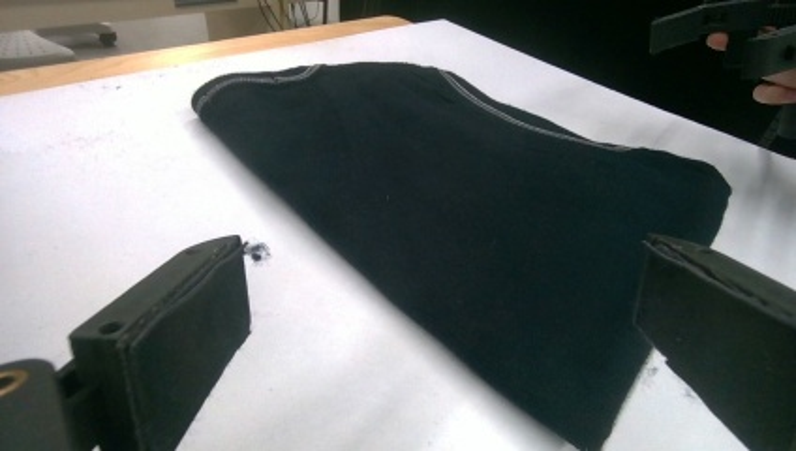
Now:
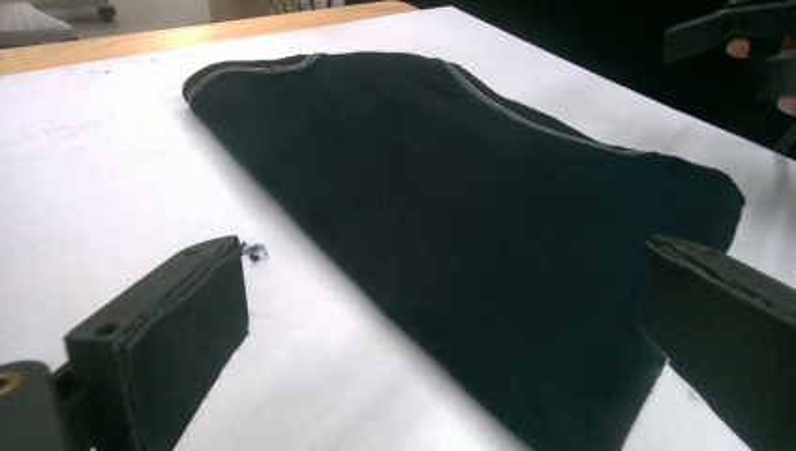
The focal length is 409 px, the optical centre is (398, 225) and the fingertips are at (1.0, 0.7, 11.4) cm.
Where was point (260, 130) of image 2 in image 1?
[266, 136]
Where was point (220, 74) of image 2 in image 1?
[227, 85]
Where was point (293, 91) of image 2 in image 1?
[296, 99]
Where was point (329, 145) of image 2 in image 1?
[332, 148]
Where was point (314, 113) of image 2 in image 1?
[317, 119]
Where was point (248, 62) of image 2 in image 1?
[253, 74]
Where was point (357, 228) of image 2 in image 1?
[361, 222]
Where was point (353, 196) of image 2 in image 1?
[357, 193]
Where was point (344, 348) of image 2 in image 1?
[349, 344]
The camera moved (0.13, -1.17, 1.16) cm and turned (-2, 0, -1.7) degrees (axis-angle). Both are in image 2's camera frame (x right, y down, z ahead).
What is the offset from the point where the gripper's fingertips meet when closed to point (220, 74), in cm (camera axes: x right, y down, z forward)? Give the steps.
In image 1: (227, 85)
Lens distortion: small
Without the rotation = (227, 85) rotated by (2, 0, 1.7) degrees = (229, 64)
Parallax in y = 64 − 74 = -10 px
Pixels from centre = 64 − 225 = -161 px
Depth = (focal length × move down − pixels from centre × move ahead) / parallax = (409 × (-1.17) − (-161) × 1.16) / (-10) = (-478.53 − (-186.76)) / (-10) = -291.77 / (-10) = 29.2 cm
Right of the camera ≈ -12.8 cm
Down from the camera ≈ -10.9 cm
From the fingertips = (right, down, depth) − fingertips = (-12.8, -10.9, 29.2) − (1.0, 0.7, 11.4) = (-13.8, -11.6, 17.8) cm
Between the fingers? no
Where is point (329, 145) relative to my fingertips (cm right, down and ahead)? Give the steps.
In image 1: (332, 148)
Lens distortion: small
Without the rotation = (332, 148) rotated by (2, 0, 1.7) degrees = (334, 131)
Parallax in y = 131 − 145 = -14 px
Pixels from centre = 131 − 225 = -94 px
Depth = (focal length × move down − pixels from centre × move ahead) / parallax = (409 × (-1.17) − (-94) × 1.16) / (-14) = (-478.53 − (-109.04)) / (-14) = -369.49 / (-14) = 26.4 cm
Right of the camera = (x − centre x) × depth / focal length = (329 − 398) × 26.4 / 409 = -4.5 cm
Down from the camera = (y − centre y) × depth / focal length = (145 − 225) × 26.4 / 409 = -5.2 cm
From the fingertips = (right, down, depth) − fingertips = (-4.5, -5.2, 26.4) − (1.0, 0.7, 11.4) = (-5.5, -5.9, 15.0) cm
Between the fingers? no
